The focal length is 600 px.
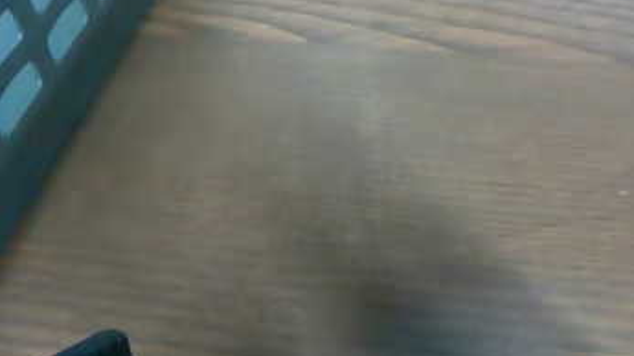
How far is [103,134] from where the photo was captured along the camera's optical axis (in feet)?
0.890

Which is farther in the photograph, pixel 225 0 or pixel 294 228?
pixel 225 0

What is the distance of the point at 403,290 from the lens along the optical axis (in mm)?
222

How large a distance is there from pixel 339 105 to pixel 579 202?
11.6 cm

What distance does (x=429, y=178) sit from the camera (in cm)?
25.0

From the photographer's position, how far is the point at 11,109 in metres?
0.209

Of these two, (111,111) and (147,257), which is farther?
(111,111)

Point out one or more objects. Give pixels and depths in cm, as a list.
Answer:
- brown wood-grain desk (559, 155): 25.4 cm

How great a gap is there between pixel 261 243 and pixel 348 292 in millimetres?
39

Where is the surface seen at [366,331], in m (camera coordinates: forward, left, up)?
(0.214, -0.018, -0.054)

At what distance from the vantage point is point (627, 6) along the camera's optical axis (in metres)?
0.313

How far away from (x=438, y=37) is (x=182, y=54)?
12.7cm

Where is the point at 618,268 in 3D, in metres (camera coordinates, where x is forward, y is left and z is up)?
(0.221, -0.119, -0.036)

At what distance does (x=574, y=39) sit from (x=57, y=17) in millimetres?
238

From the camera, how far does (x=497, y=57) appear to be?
291 millimetres

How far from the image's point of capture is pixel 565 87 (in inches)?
10.93

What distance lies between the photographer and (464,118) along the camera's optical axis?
0.269 metres

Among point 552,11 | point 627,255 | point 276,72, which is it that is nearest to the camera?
point 627,255
